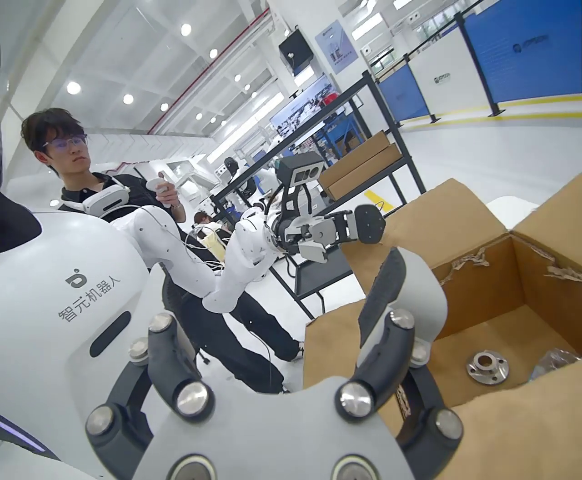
lens-to-point at 346,65 distance: 2985 mm
lens-to-point at 350,75 distance: 3036 mm
lens-to-point at 281,353 distance: 1196 mm
